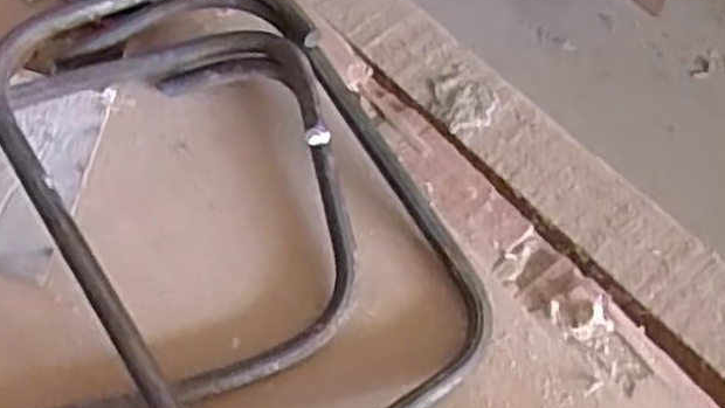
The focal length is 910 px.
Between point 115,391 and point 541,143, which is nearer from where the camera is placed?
point 115,391

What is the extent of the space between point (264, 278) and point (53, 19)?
0.103 meters

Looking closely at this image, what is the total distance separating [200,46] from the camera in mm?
309

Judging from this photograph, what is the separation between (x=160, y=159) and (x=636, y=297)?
0.164 meters

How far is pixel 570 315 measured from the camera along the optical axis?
276mm

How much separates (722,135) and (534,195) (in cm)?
131.4

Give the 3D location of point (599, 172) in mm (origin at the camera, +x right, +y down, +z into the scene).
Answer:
(85, -11, 321)

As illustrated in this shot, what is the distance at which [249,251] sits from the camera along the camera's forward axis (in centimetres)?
29.1

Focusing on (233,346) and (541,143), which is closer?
(233,346)

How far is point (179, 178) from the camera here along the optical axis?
30.4 cm

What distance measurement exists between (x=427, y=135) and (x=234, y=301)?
0.283 feet

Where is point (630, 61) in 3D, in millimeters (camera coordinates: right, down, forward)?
(480, -255, 1595)

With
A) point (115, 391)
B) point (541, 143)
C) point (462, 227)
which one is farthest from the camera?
point (541, 143)

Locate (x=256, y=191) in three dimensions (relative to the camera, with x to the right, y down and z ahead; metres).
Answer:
(-0.034, -0.004, 0.299)

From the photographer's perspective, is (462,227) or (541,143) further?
(541,143)

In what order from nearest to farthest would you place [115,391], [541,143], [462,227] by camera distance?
[115,391] < [462,227] < [541,143]

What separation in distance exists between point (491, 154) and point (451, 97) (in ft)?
0.092

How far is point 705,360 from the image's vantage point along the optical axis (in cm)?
28.6

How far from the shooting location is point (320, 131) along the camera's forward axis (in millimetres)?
275

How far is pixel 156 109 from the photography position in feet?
1.043

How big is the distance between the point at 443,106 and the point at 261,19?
0.247 feet

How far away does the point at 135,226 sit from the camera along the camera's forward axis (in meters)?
0.298

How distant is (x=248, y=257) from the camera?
0.952 feet
